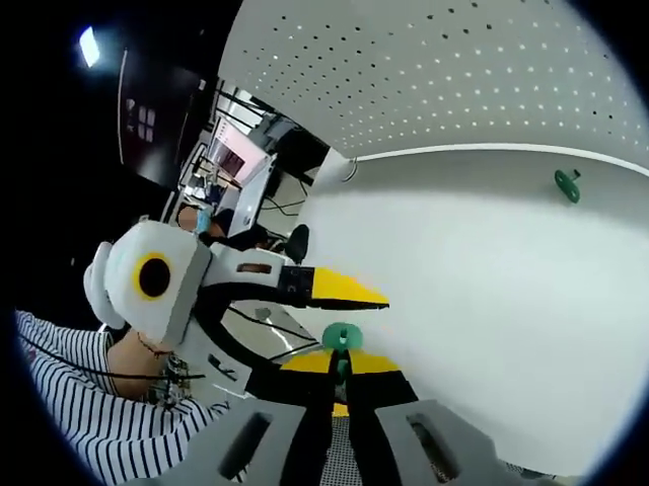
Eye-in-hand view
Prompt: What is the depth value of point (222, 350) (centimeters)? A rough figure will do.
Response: ~11 centimeters

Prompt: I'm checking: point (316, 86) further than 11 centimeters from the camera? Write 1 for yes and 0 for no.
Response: 1

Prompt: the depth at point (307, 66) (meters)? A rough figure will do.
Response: ~0.22 meters

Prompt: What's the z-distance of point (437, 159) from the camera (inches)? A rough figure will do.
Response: ~12 inches

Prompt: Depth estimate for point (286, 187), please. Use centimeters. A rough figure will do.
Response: ~303 centimeters

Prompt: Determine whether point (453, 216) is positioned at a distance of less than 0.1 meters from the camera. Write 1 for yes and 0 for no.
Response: 0

